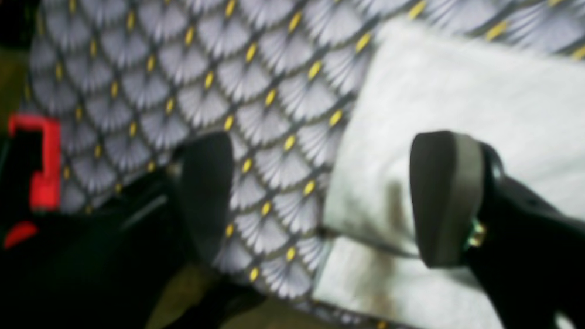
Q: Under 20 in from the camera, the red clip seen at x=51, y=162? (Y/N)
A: Y.
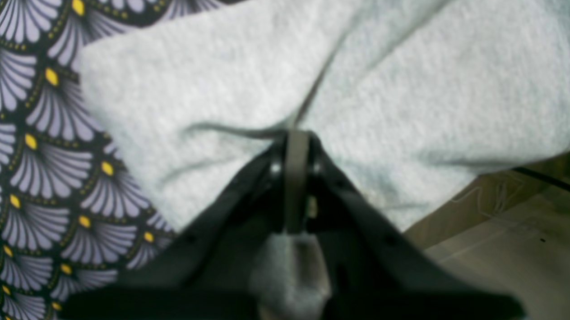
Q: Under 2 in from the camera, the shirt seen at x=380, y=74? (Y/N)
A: N.
